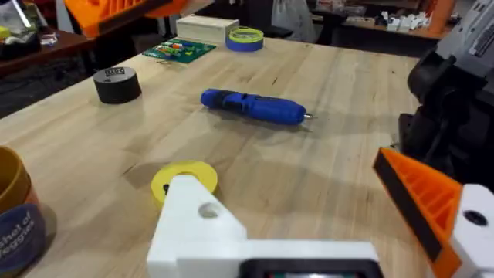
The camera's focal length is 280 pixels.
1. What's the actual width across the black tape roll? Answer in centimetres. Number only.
8.2
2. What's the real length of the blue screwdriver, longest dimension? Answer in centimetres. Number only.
22.5
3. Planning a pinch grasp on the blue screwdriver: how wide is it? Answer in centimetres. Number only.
4.5
